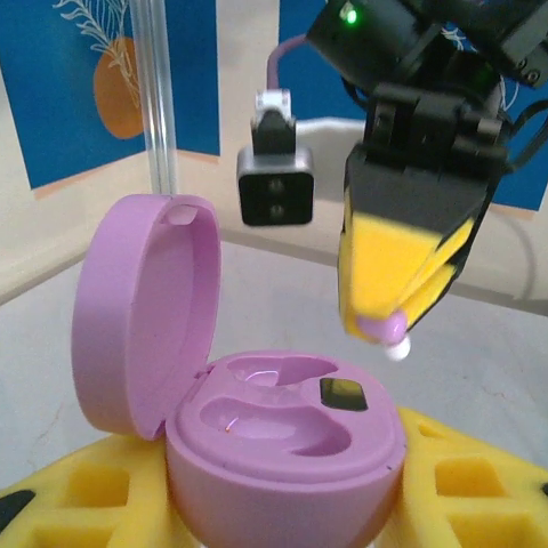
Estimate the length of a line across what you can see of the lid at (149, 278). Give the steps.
Actual size ≈ 3.5 cm
Edges: (128, 432), (161, 196)
Size in pixels = sqrt((161 - 128)^2 + (432 - 196)^2) = 238 px
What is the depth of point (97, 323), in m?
0.058
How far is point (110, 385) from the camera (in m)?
0.060
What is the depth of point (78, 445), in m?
0.413
